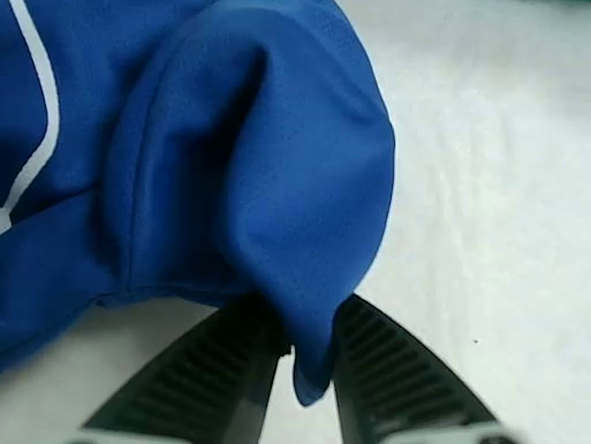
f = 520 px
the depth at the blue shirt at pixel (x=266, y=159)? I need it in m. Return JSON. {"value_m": 0.111}
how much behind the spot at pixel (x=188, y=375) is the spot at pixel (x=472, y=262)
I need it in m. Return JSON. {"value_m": 0.068}
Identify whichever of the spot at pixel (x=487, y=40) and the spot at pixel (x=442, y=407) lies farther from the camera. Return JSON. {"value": "spot at pixel (x=487, y=40)"}
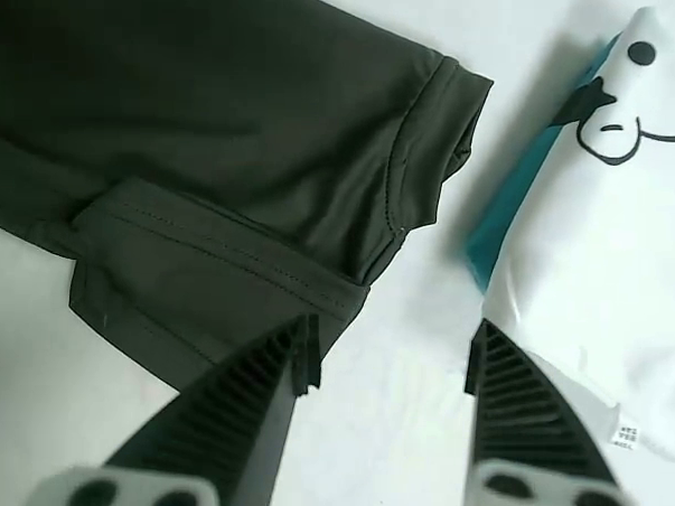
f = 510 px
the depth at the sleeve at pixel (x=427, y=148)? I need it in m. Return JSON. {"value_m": 0.240}
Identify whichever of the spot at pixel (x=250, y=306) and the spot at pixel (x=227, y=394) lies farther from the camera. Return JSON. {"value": "spot at pixel (x=250, y=306)"}
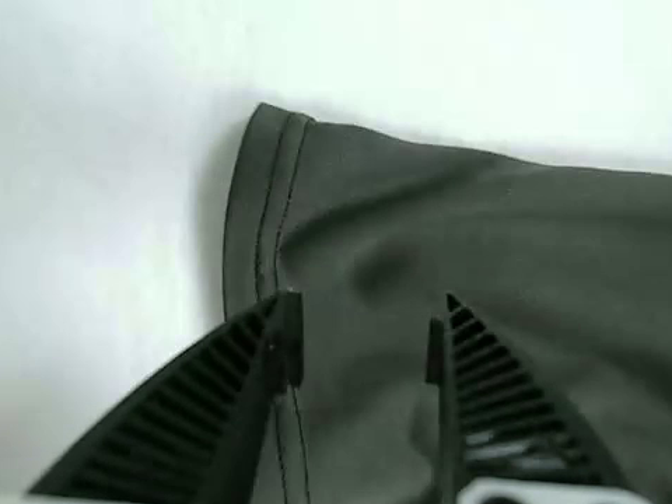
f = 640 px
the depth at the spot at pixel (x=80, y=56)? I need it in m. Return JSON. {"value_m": 0.188}
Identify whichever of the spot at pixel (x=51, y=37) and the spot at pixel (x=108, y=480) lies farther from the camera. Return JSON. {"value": "spot at pixel (x=51, y=37)"}
